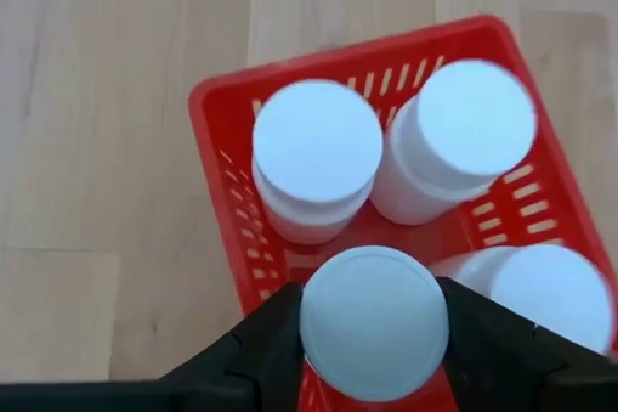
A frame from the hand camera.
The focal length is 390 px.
Query: The round white cap @ (375,322) doesn't move, so does the red basket @ (532,210) have to travel farther from the camera or closer to the camera to get to it?
Result: closer
Query: Which side of the red basket @ (532,210) is the round white cap @ (375,322) on in the image, left or right?
Result: left
Query: Would the robot find the round white cap @ (375,322) narrow enough for its fingers, which open to 0.01 m? (Y/N)
Result: N
Query: Toward the red basket @ (532,210) in the image: is the round white cap @ (375,322) moved up or down?
Result: up
